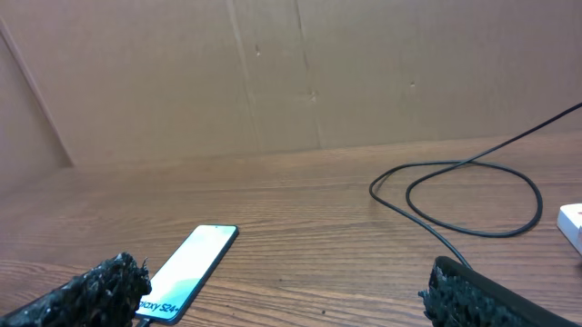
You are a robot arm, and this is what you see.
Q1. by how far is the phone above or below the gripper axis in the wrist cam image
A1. 21.0 cm down

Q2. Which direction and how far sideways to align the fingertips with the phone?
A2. 13.5 cm left

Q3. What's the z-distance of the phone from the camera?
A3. 35.8 cm

